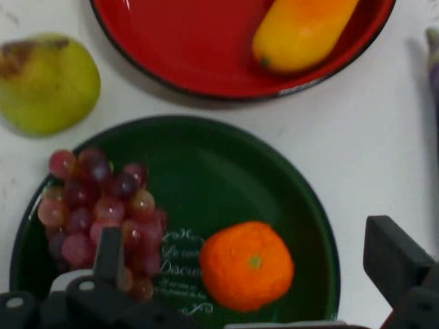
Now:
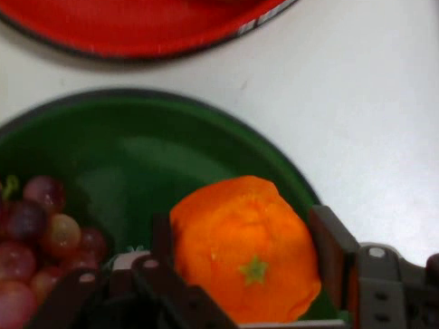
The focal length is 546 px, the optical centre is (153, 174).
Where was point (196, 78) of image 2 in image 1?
[247, 121]
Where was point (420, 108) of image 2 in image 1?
[399, 168]
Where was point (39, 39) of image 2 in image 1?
[151, 74]
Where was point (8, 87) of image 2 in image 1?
[117, 105]
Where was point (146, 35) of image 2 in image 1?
[219, 86]
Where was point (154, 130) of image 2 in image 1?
[214, 148]
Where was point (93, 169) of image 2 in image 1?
[166, 169]
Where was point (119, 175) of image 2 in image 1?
[183, 176]
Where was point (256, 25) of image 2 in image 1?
[295, 91]
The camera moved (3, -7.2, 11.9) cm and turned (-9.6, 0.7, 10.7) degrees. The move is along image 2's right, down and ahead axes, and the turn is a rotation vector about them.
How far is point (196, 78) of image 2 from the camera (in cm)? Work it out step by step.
In image 1: (247, 121)
Lens distortion: small
Corrected for the turn = (247, 121) rotated by (9.6, -0.7, -10.7) degrees = (223, 10)
Parallax in y = 10 − 78 = -68 px
Pixels from centre = 10 − 174 = -164 px
Depth = (focal length × move down − pixels from centre × move ahead) / parallax = (546 × (-7.2) − (-164) × 11.9) / (-68) = (-3931.2 − (-1951.6)) / (-68) = -1979.6 / (-68) = 29.1 cm
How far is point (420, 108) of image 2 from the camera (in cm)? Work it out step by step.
In image 1: (399, 168)
Lens distortion: small
Corrected for the turn = (399, 168) rotated by (9.6, -0.7, -10.7) degrees = (383, 30)
Parallax in y = 30 − 108 = -78 px
Pixels from centre = 30 − 174 = -144 px
Depth = (focal length × move down − pixels from centre × move ahead) / parallax = (546 × (-7.2) − (-144) × 11.9) / (-78) = (-3931.2 − (-1713.6)) / (-78) = -2217.6 / (-78) = 28.4 cm
